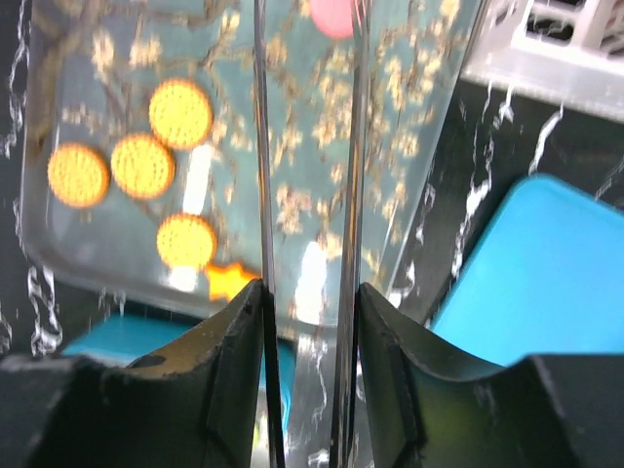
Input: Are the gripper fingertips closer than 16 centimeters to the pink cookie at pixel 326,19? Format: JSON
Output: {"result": false}
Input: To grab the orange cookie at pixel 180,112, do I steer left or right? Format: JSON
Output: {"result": "left"}
